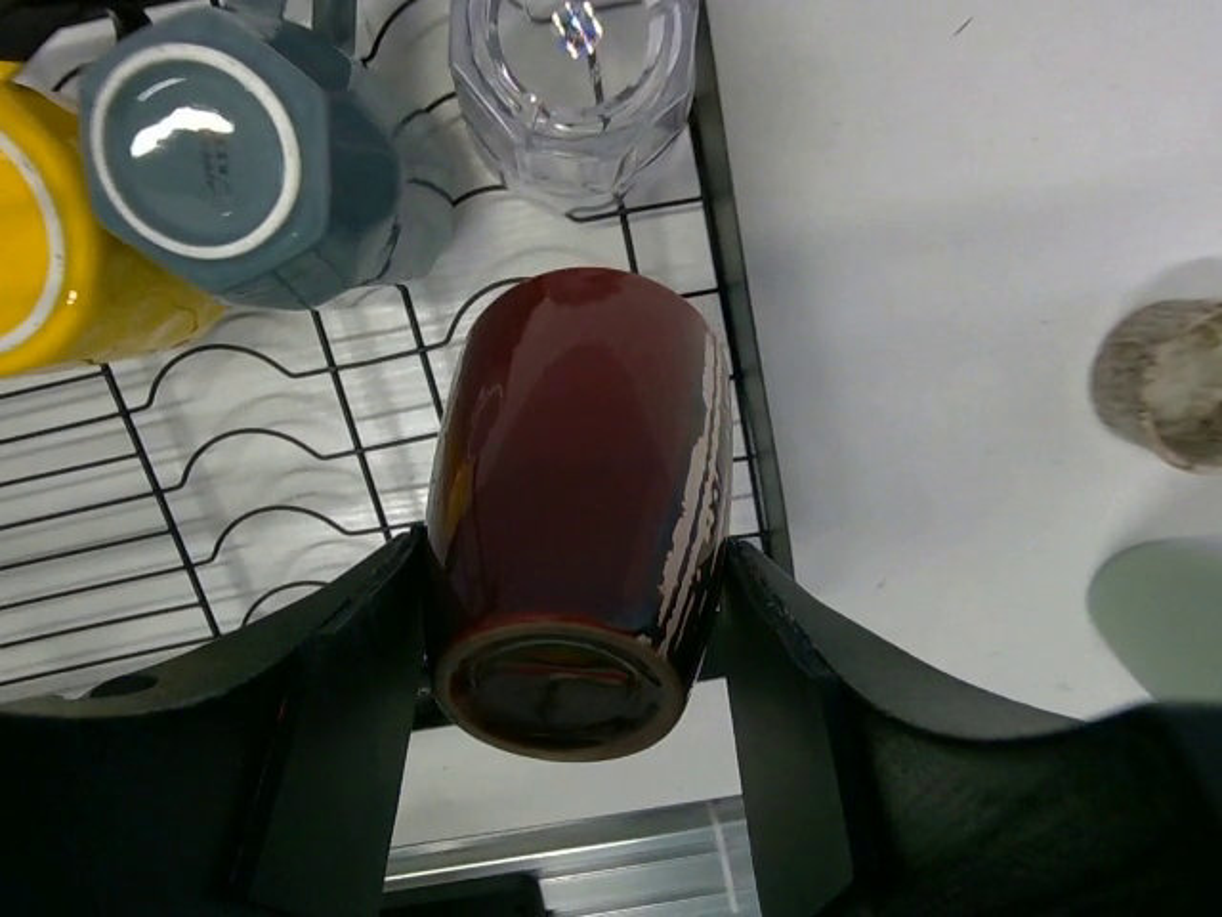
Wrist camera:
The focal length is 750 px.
> If the dark red-brown glazed cup is pushed straight away from the yellow mug, which way does the dark red-brown glazed cup slide in the image, left or right?
right
> Suppose a caption reads 'the dark red-brown glazed cup appears on the right side of the yellow mug'. Is the caption correct?
yes
> Using a depth slice that isolates whichever of the yellow mug and the dark red-brown glazed cup is nearer, would the slice exclude the dark red-brown glazed cup?
no
> In a depth map from this camera where larger values mean farther, would the yellow mug have a larger value than the dark red-brown glazed cup?
yes
